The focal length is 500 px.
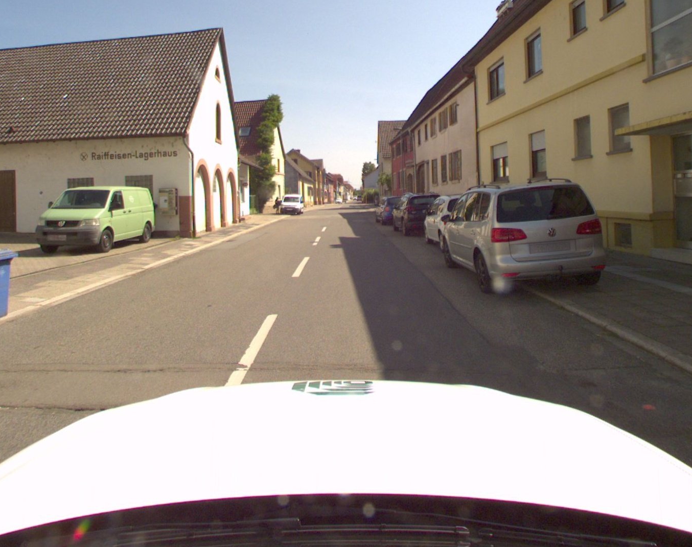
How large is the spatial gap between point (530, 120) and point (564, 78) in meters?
2.36

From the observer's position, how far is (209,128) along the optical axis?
21.9 meters

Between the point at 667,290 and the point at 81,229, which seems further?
the point at 81,229

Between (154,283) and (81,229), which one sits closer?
(154,283)

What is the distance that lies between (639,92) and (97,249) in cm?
1404

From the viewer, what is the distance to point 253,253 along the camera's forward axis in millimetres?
13532

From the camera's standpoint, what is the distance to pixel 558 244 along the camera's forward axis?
281 inches

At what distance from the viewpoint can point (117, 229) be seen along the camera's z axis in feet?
48.6

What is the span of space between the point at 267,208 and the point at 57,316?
3911cm

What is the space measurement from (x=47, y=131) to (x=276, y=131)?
31.1 meters

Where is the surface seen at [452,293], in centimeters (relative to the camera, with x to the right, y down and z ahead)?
(159, 26, 787)

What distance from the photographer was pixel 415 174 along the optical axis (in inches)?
1361

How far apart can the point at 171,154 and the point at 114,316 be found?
1371 cm

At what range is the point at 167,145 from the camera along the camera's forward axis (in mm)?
18702

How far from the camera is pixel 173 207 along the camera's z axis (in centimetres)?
1875

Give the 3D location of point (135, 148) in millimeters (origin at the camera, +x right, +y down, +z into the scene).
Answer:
(-8519, -4919, 18916)

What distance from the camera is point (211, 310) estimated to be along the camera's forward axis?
6855mm

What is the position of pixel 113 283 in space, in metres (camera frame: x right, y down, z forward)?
(-4.51, 0.17, 9.46)

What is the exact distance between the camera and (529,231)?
23.4ft

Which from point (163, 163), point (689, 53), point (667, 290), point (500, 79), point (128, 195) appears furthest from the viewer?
point (163, 163)

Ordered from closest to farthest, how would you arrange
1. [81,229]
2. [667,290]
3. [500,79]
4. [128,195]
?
[667,290], [81,229], [128,195], [500,79]

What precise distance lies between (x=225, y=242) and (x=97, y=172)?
19.9ft
